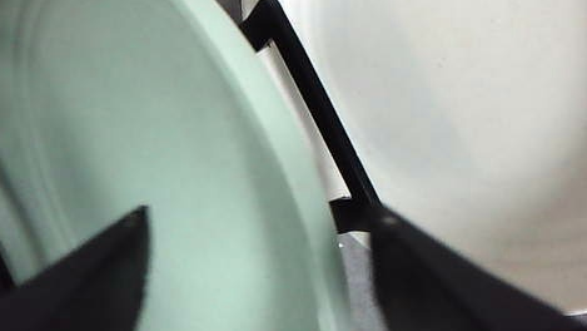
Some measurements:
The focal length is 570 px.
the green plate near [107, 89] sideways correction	Left by 5.3 centimetres
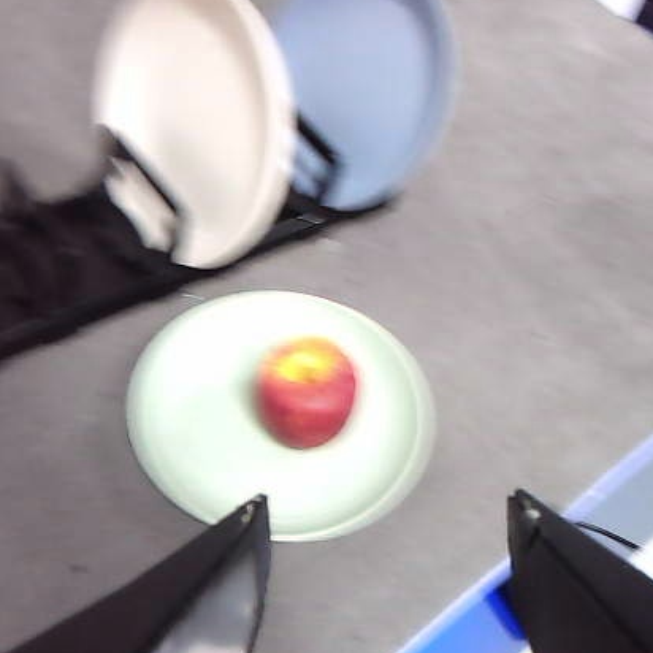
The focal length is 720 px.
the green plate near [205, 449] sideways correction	Left by 12.5 centimetres
